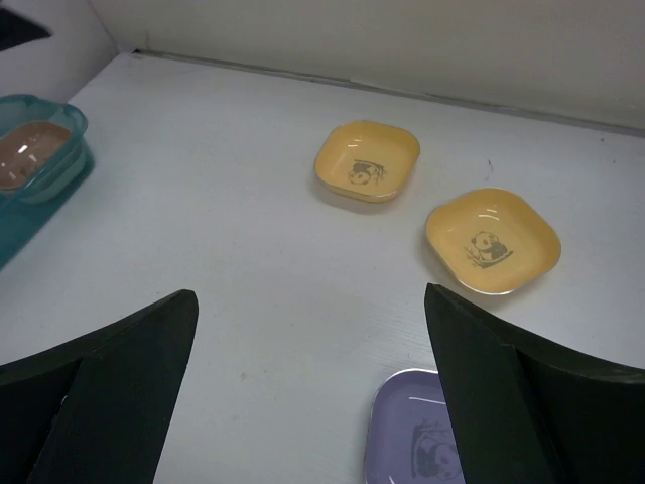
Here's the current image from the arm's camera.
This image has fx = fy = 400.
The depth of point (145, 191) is 0.648 m.
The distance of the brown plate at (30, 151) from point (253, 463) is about 0.634 m.
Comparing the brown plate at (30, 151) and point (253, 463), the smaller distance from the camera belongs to point (253, 463).
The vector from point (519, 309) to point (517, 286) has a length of 0.028 m.
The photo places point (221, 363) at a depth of 0.475 m.
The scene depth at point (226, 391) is 0.456 m.
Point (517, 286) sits 0.465 m from the camera.
